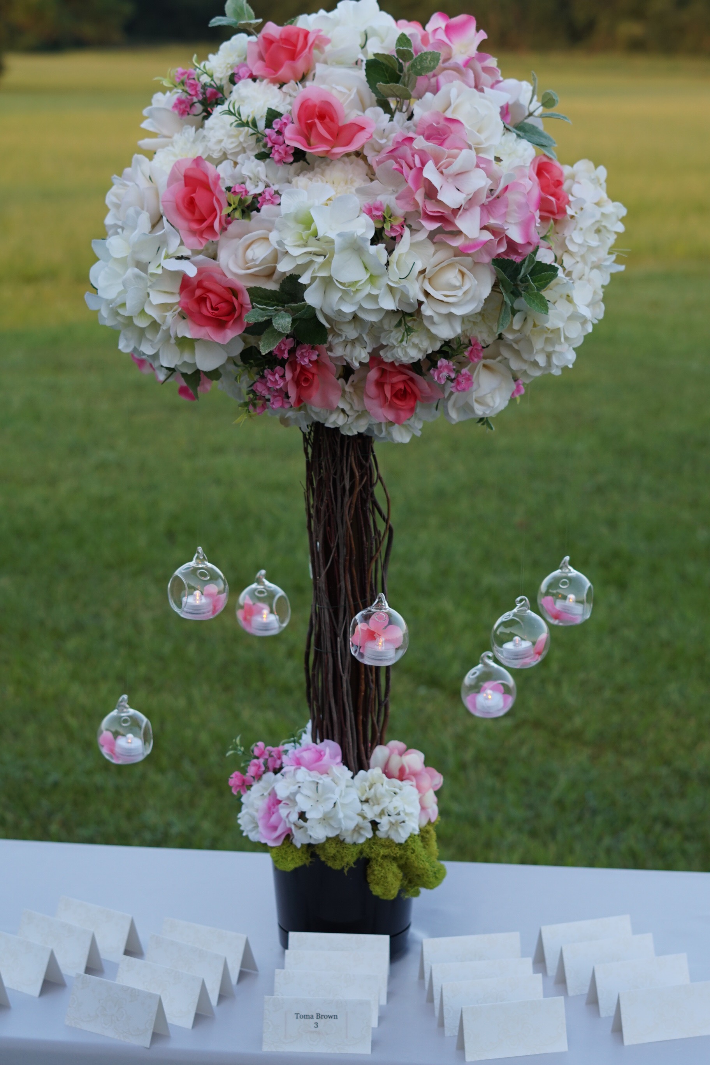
Q1. Does the glass globe with candle seen at (198, 589) surpass 0.082 feet in width? Format: JSON
A1. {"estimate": true}

Q2. nearer the camera? the hanging glass globe seen at (125, 735) or the folded escort card seen at (317, 1026)
Format: JSON
A2. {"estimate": "folded escort card"}

Q3. Please check if the hanging glass globe seen at (125, 735)'s width goes beyond 0.1 feet. Format: JSON
A3. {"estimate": true}

Q4. What's the 3D distance the black cylindrical vase seen at (338, 904) to the hanging glass globe seen at (125, 735)? [feet] Round it. Format: JSON
A4. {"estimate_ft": 1}

